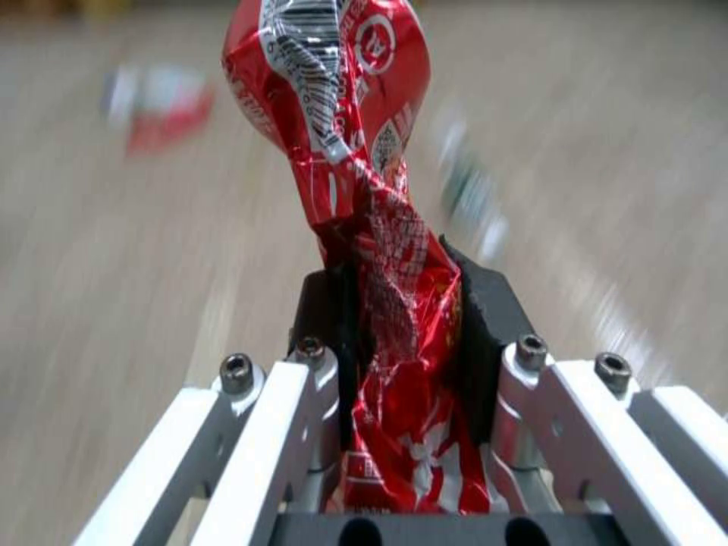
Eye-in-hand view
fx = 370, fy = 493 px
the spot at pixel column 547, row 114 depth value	108 centimetres.
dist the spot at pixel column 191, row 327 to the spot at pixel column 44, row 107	94 centimetres.
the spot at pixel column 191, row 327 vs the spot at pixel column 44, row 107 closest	The spot at pixel column 191, row 327.
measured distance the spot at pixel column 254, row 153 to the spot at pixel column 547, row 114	83 centimetres.
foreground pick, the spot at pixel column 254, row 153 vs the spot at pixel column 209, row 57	The spot at pixel column 254, row 153.
